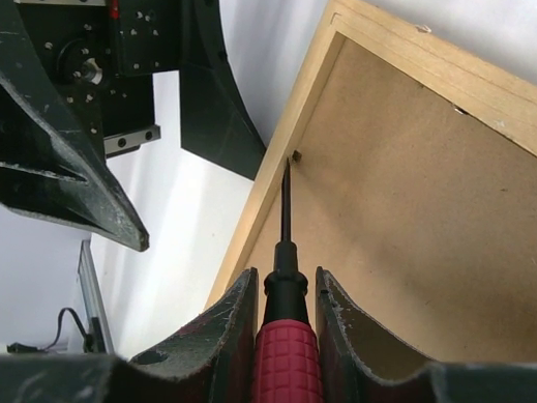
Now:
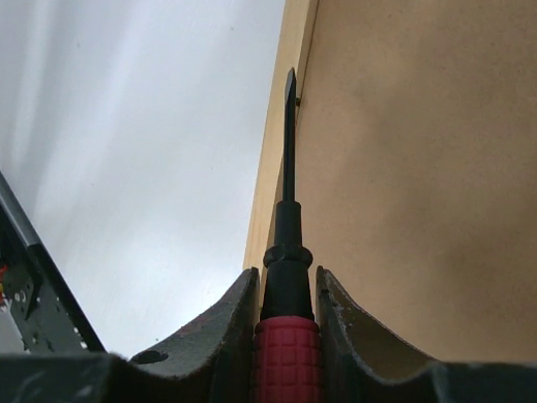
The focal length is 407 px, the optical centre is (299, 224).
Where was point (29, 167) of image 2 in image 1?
[118, 316]
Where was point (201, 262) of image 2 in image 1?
out of view
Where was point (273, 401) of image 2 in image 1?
moved
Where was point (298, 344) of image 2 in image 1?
moved
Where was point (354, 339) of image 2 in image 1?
on the gripper
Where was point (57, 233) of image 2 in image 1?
hidden
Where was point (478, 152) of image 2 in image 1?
hidden
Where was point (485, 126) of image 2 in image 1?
hidden
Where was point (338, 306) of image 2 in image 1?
on the gripper
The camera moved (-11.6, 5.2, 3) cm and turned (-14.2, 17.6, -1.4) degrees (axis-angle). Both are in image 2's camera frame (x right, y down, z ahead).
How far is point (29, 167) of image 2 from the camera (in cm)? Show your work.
Same point in image 1: (118, 316)
Lens distortion: small
Without the rotation = (118, 316) rotated by (14.2, -17.6, 1.4) degrees = (-56, 214)
Disparity in x = -56 - 29 = -85 px
Pixels from centre = -56 - 299 = -355 px
Depth = (focal length · move right - pixels from centre · move ahead) / disparity = (407 · (-11.6) - (-355) · 3) / (-85) = (-4721.2 - (-1065)) / (-85) = -3656.2 / (-85) = 43.0 cm
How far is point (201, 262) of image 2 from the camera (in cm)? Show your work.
Same point in image 1: out of view, so can't triangulate
Estimated depth ≈ 28.2 cm
